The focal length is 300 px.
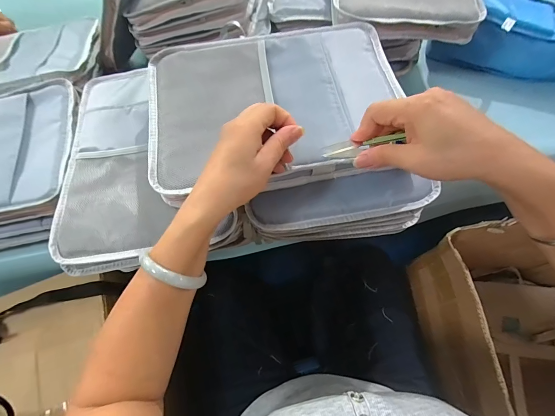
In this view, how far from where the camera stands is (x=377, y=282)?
1.930 ft

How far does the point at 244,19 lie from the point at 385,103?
1.121 ft

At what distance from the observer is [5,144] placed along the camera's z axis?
17.14 inches

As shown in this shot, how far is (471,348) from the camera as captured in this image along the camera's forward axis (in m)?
0.437

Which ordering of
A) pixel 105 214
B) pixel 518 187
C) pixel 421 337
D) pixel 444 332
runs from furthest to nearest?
pixel 421 337, pixel 444 332, pixel 105 214, pixel 518 187

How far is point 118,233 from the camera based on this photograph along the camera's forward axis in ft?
1.160

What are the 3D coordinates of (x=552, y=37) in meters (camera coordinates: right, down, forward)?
(0.458, -0.285, 0.496)

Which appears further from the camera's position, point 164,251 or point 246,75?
point 246,75

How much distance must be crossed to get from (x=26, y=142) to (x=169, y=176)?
28.5cm

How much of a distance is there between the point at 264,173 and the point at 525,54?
0.563 m

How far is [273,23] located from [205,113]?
0.267 metres

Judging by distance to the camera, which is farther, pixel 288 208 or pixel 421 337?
pixel 421 337

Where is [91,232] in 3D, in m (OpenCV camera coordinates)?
(-0.224, 0.029, 0.352)

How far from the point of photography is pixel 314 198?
35.1cm

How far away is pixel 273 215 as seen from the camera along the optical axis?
344 millimetres

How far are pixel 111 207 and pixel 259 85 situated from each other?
0.800 feet

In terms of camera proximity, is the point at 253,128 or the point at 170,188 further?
the point at 170,188

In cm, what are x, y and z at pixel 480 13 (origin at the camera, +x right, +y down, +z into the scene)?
(30.6, -29.4, 44.8)

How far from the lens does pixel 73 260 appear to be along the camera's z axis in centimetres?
34.1

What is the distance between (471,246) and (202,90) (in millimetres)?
747

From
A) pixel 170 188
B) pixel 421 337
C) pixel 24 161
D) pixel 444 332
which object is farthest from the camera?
pixel 421 337

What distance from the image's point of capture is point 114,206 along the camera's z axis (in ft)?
1.216

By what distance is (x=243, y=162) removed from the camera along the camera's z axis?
26.3 cm
